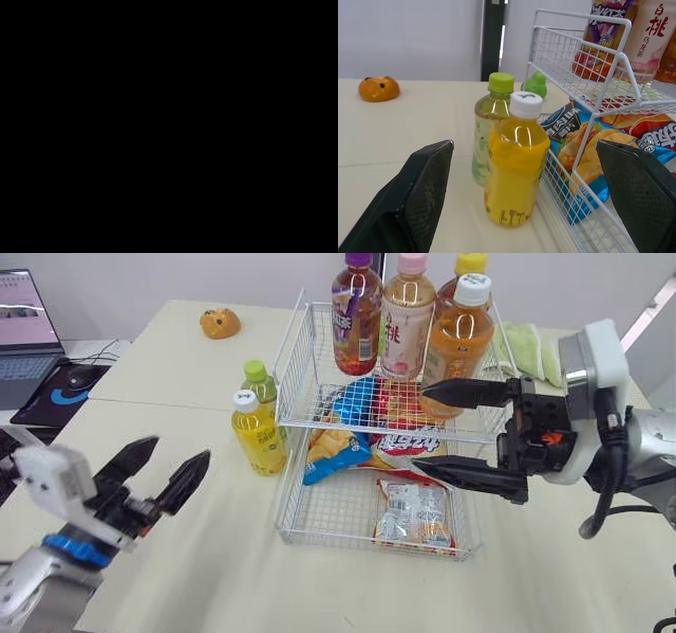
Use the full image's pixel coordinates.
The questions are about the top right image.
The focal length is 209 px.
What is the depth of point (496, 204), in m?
0.243
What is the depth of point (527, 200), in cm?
23.9
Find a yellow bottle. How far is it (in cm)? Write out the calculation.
Location: (515, 163)
Edges: (489, 152), (544, 165)
Apparent size = sqrt((544 - 489)^2 + (165 - 152)^2) = 57 px
Physical size: about 6.0 cm
Depth = focal length * physical size / apparent size = 209 * 6.0 / 57 = 22.0 cm
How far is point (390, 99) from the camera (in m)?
0.512
